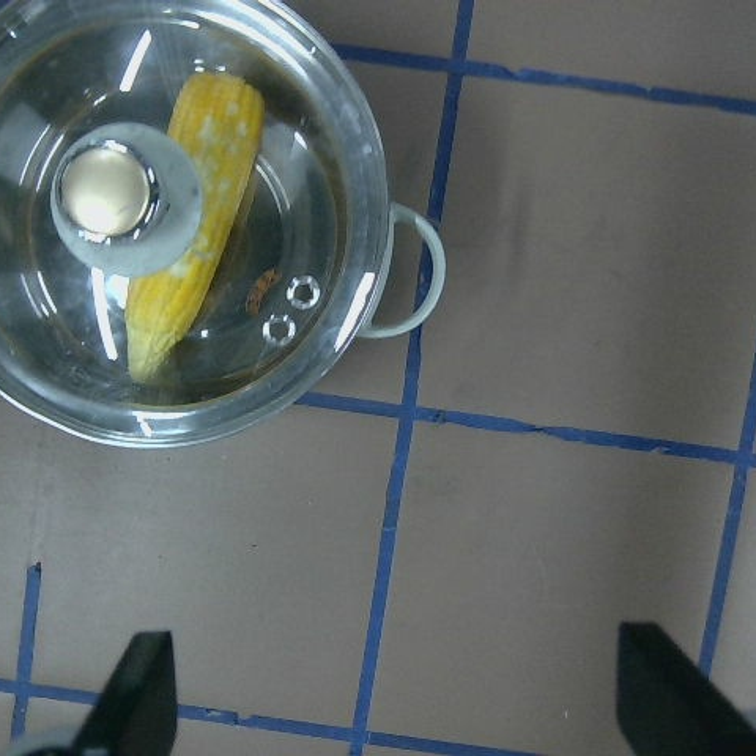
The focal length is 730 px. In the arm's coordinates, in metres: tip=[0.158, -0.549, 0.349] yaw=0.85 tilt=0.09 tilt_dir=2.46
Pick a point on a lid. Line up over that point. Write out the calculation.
Lid: at (62, 200)
Going straight down, the gripper lands at: (359, 452)
Error right in the image ~ -0.126 m
Error up in the image ~ 0.133 m
Image right, in the arm's axes = (cos(yaw), sin(yaw)) = (cos(0.85), sin(0.85)) = (0.660, 0.751)
Image up, in the arm's axes = (-sin(yaw), cos(yaw)) = (-0.751, 0.660)
Move = error right * image right + error up * image up = -0.126 * (0.660, 0.751) + 0.133 * (-0.751, 0.660) = (-0.183, -0.007) m
New position = tip + move = (0.158, -0.549) + (-0.183, -0.007) = (-0.025, -0.556) m
Distance to move = sqrt((-0.183)**2 + (-0.007)**2) = 0.183 m
Lined up to begin with (within 0.02 m)? 0.183 >= 0.02, so no
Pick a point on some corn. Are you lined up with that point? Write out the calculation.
Corn: at (216, 125)
Going straight down, the gripper lands at: (359, 452)
Error right in the image ~ -0.076 m
Error up in the image ~ 0.196 m
Image right, in the arm's axes = (cos(yaw), sin(yaw)) = (cos(0.85), sin(0.85)) = (0.660, 0.751)
Image up, in the arm's axes = (-sin(yaw), cos(yaw)) = (-0.751, 0.660)
Move = error right * image right + error up * image up = -0.076 * (0.660, 0.751) + 0.196 * (-0.751, 0.660) = (-0.197, 0.072) m
New position = tip + move = (0.158, -0.549) + (-0.197, 0.072) = (-0.039, -0.477) m
Distance to move = sqrt((-0.197)**2 + 0.072**2) = 0.210 m
Lined up (within 0.02 m)? 0.210 >= 0.02, so no
